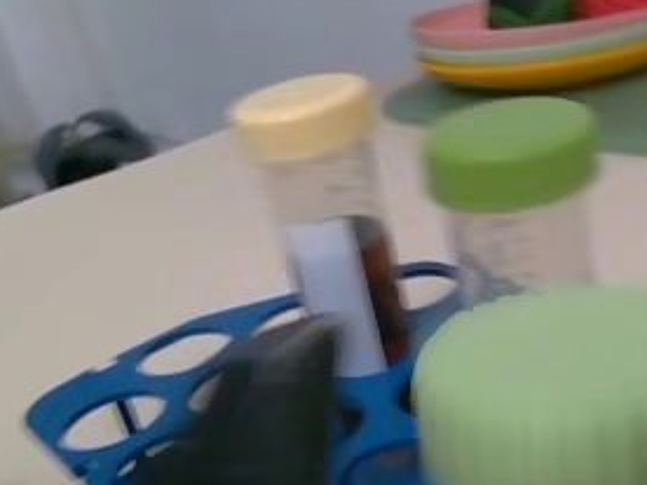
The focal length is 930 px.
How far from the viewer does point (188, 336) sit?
29.0 centimetres

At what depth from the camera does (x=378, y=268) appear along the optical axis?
0.236m

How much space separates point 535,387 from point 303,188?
13.8 centimetres

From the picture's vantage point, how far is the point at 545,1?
595mm

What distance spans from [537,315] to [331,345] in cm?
2.5

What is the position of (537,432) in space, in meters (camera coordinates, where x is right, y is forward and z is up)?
(0.020, 0.084, -0.017)

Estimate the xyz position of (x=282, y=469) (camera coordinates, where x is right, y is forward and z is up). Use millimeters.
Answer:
(-4, 87, -21)

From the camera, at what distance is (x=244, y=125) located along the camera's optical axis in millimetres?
221

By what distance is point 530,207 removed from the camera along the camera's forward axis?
0.163 m

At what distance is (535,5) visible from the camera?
59.4cm

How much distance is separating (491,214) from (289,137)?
0.225ft

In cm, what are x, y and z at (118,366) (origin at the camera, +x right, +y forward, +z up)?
(-5.9, 28.1, -3.7)

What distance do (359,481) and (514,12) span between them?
1.501ft

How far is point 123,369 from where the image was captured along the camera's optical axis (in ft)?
0.913

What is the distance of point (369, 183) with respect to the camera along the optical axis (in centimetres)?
23.3

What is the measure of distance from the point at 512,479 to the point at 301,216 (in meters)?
0.142

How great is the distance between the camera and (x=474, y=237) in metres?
0.167
